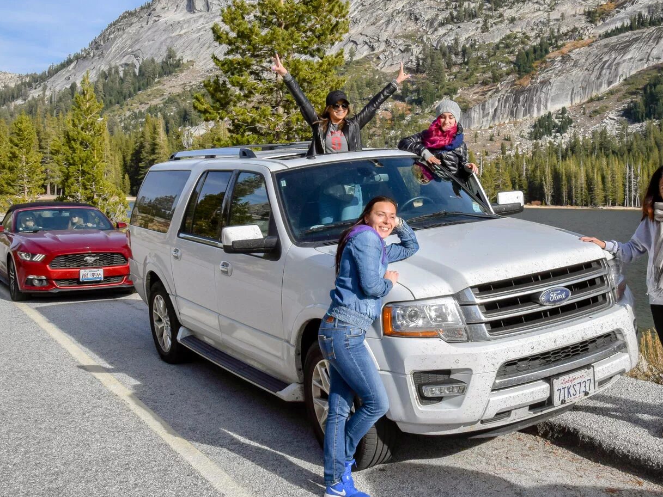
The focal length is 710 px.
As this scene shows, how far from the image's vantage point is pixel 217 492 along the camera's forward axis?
14.1 feet

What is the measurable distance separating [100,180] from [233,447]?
32.9 metres

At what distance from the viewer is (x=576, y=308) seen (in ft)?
14.4

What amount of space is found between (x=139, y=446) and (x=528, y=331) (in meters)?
2.84

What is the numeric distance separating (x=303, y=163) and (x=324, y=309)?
1.65m

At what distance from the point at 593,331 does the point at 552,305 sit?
1.16 feet

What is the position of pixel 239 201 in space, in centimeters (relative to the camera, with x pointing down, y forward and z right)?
(-39, 590, -75)

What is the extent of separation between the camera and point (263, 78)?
29868mm

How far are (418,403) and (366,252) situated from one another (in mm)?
909

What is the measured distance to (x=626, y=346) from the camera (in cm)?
455

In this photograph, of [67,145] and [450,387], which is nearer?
[450,387]

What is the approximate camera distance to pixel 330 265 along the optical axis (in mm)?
4419

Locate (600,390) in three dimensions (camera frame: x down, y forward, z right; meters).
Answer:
(0.90, 4.40, 1.71)

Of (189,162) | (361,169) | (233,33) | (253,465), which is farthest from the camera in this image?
(233,33)

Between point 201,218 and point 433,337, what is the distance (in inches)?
126

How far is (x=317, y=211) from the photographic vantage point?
5269mm

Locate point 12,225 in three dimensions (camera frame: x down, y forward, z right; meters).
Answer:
(-0.43, 13.12, -5.64)

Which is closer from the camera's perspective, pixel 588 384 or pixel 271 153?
pixel 588 384

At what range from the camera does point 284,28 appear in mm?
29629

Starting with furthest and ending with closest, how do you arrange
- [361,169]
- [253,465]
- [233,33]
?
1. [233,33]
2. [361,169]
3. [253,465]

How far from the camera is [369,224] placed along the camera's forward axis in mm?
4006

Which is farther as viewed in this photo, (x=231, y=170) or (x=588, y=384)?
(x=231, y=170)

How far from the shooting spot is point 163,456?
4919mm
